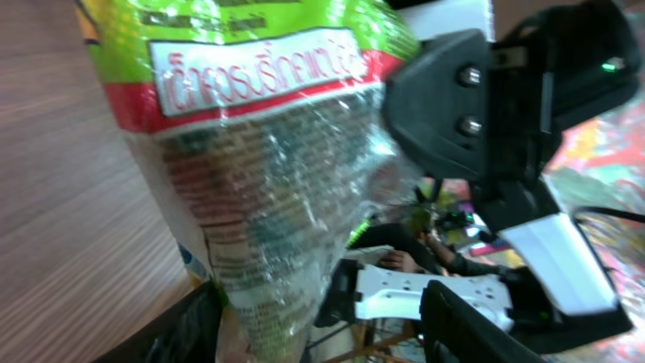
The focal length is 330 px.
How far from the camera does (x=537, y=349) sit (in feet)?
1.251

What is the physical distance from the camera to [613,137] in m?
1.834

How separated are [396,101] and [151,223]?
1.207 ft

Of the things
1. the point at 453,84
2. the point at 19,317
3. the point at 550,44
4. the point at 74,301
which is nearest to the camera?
the point at 453,84

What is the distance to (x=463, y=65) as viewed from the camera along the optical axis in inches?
4.89

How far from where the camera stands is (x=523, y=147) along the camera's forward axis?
0.149 metres

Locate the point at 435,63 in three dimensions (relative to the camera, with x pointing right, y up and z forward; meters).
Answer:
(0.039, 0.041, 0.113)

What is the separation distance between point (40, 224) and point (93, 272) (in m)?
0.064

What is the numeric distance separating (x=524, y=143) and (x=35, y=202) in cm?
37.5

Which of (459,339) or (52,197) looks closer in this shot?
(459,339)

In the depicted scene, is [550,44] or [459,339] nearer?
[459,339]

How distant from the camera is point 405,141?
0.109 m

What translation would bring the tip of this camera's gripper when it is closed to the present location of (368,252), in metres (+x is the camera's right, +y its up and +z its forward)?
(0.273, -0.389, 1.880)

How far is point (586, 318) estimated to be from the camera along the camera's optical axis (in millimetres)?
356

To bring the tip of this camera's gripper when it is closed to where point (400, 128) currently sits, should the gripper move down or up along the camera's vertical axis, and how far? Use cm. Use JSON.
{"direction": "up", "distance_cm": 5.1}

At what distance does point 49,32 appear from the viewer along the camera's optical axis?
1.077 ft

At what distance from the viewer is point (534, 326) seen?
38.1cm

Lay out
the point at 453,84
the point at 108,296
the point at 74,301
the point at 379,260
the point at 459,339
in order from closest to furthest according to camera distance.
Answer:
the point at 459,339, the point at 453,84, the point at 74,301, the point at 108,296, the point at 379,260

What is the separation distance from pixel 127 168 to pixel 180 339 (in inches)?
14.12

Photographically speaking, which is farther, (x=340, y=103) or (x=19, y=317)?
(x=19, y=317)

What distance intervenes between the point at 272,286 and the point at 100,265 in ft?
1.049

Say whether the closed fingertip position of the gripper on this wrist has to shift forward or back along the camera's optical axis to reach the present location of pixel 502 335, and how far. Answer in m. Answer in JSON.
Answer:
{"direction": "back", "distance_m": 0.033}

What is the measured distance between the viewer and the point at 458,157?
128 millimetres

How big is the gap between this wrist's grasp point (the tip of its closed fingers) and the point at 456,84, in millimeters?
93

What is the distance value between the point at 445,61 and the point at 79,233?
35.2 centimetres

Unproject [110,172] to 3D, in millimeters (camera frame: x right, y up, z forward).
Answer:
(-231, 10, 352)

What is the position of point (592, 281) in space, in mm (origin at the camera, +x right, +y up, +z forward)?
(270, -100, 325)
